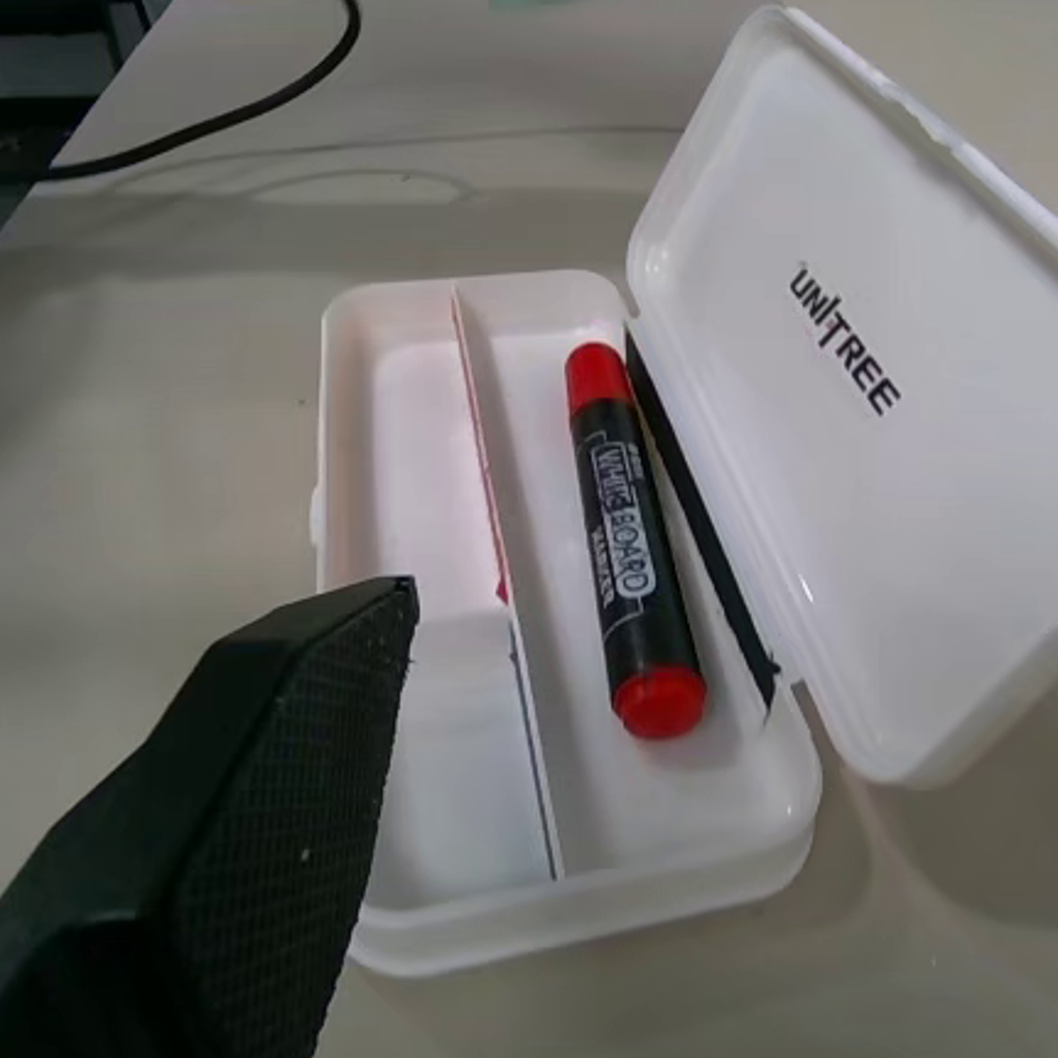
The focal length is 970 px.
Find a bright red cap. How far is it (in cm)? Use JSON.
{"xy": [661, 705], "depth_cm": 15.9}
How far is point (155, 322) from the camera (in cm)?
27.3
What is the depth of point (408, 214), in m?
0.337
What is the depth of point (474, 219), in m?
0.337
